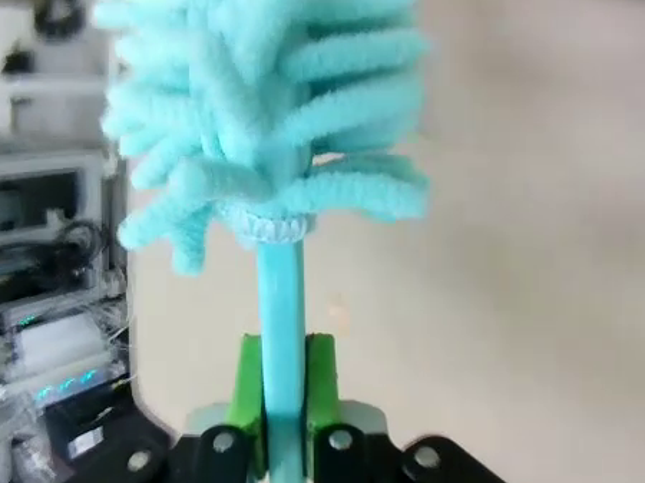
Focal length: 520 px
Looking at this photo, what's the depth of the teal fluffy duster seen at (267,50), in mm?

approx. 91 mm

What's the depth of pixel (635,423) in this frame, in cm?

approx. 26.7 cm

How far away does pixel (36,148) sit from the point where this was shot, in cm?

approx. 176.5 cm

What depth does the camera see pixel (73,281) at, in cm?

approx. 184.0 cm

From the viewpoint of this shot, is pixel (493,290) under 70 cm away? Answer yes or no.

yes

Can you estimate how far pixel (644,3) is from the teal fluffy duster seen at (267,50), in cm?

approx. 24.5 cm

